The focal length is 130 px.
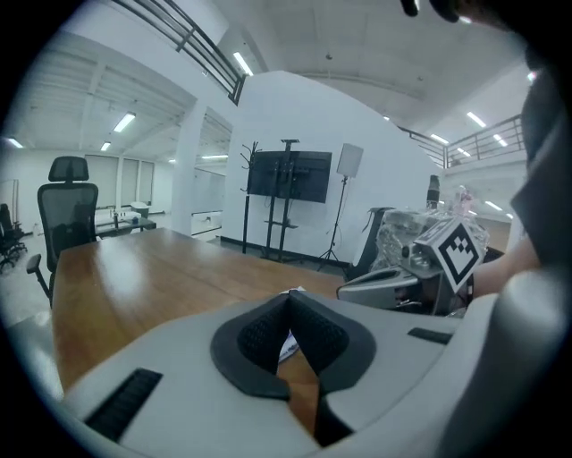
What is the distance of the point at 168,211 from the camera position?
15.772 ft

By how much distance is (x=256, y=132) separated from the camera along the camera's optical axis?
83.79 inches

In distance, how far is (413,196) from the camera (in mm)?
1793

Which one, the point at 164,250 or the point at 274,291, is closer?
the point at 274,291

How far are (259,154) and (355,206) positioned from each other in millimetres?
1698

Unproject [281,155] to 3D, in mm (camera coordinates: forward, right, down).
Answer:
(1813, -110, -1051)

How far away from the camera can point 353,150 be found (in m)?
1.46

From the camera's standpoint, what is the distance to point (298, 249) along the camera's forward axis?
227.1cm

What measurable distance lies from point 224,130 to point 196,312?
153.27 inches

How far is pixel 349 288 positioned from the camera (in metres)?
0.15

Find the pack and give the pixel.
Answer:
[287,344]

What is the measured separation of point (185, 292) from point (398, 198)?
8.812ft

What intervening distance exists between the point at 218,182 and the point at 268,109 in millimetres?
1848

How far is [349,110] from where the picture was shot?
5.761 ft

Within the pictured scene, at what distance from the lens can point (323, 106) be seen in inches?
71.77

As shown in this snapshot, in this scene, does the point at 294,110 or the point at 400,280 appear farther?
the point at 294,110

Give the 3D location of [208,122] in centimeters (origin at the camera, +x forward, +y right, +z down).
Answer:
(231.9, -179.5, -235.8)

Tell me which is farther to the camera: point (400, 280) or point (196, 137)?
point (196, 137)

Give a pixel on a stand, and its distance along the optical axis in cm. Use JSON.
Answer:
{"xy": [289, 178], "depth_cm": 168.9}
